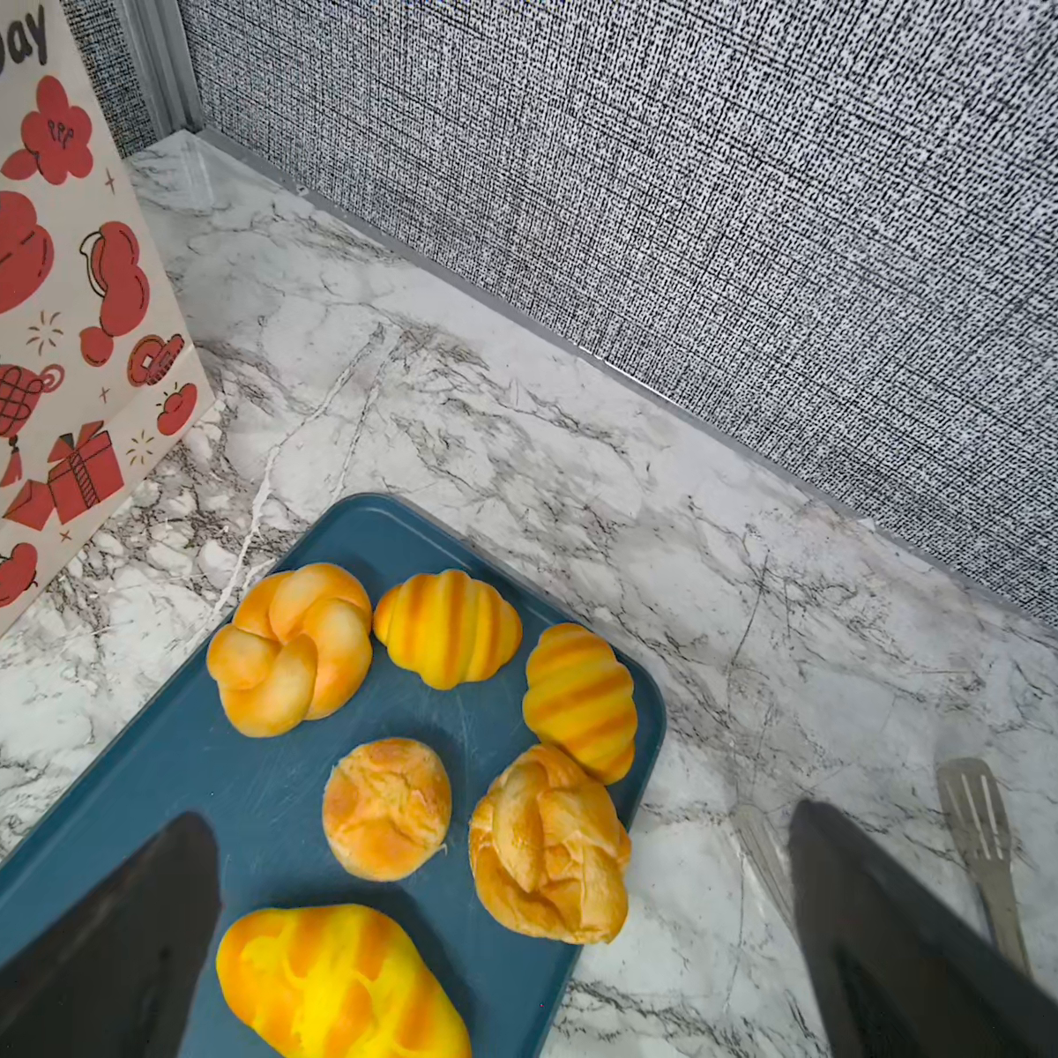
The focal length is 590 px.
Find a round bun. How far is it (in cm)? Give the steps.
Location: (385, 808)
Opposite edges: (323, 815), (452, 804)
Apparent size = √((452 − 323)² + (815 − 804)²) = 129 px
Physical size ≈ 6.7 cm
Distance from the camera = focal length × physical size ÷ apparent size = 590 × 6.7 ÷ 129 = 30.6 cm
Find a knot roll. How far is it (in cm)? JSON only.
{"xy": [290, 649], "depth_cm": 34.4}
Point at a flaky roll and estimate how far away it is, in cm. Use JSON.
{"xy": [547, 847], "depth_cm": 30.6}
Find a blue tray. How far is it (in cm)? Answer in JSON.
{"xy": [246, 789], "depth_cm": 33.4}
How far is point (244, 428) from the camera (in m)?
0.46
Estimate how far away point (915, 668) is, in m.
0.44
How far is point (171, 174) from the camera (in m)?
0.60
